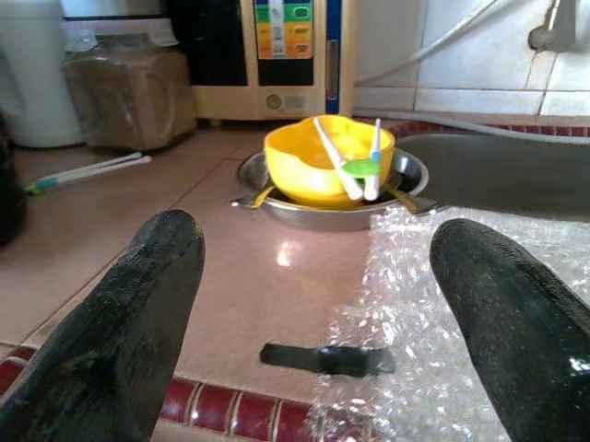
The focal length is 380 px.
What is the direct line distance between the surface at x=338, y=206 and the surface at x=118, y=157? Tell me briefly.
They're about 303 mm apart.
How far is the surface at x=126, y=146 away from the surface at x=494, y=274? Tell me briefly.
Approximately 447 mm.
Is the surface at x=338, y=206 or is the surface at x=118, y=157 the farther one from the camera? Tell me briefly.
The surface at x=118, y=157.
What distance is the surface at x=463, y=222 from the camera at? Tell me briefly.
It's about 97 mm away.
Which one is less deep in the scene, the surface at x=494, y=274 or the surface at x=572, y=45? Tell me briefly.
The surface at x=494, y=274 is the nearer one.
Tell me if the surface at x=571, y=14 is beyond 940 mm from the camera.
No.
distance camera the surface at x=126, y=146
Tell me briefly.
Its depth is about 439 mm.
